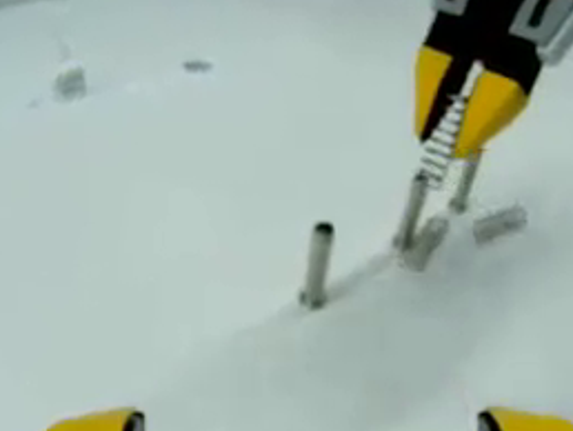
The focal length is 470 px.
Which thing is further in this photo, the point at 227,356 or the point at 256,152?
the point at 256,152

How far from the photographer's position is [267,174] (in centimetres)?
39.0

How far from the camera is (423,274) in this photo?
0.31 metres

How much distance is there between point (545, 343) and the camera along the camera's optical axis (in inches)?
10.44

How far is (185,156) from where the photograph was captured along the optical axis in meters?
0.40

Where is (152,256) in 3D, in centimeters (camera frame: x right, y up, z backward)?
(-8.9, -2.7, -30.2)

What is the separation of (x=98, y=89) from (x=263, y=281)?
338mm

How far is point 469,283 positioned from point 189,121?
30.1 centimetres

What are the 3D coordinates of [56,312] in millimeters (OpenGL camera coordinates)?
(-138, -59, -255)

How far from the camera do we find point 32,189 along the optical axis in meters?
0.34

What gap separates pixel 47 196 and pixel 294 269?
20.2 centimetres

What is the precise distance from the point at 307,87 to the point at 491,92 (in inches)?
14.25

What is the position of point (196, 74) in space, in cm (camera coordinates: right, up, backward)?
(-11.0, 17.0, -54.8)

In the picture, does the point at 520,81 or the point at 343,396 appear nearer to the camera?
the point at 520,81

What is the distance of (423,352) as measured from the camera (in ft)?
0.85

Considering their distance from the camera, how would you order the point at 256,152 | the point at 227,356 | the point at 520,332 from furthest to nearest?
1. the point at 256,152
2. the point at 520,332
3. the point at 227,356

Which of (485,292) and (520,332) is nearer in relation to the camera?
(520,332)

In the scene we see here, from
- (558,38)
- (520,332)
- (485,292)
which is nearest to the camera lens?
(558,38)

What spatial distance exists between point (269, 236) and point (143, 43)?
1.486 ft

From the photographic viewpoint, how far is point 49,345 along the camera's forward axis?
236 mm

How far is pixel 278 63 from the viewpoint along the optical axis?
1.973ft

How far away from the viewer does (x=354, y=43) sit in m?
0.71

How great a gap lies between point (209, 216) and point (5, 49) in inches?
20.70
